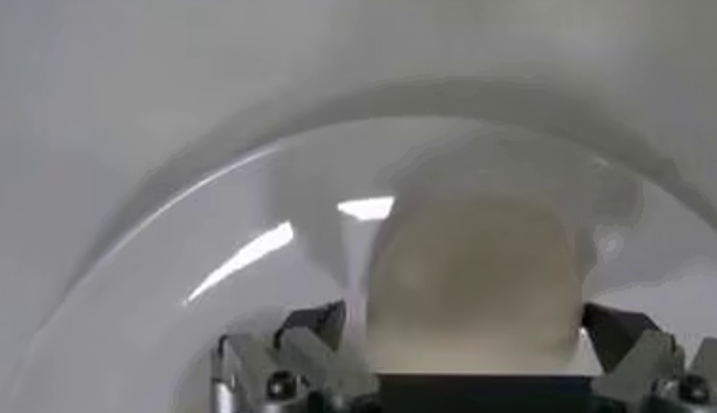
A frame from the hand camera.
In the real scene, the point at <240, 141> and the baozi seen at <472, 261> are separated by 0.105 m, point to point.
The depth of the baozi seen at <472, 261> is 0.240 m.
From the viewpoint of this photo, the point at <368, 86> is 0.257 m away.
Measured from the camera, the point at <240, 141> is 0.261 m away.
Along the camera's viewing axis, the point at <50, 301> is 0.266 m out.
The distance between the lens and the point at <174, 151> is 0.264 m.
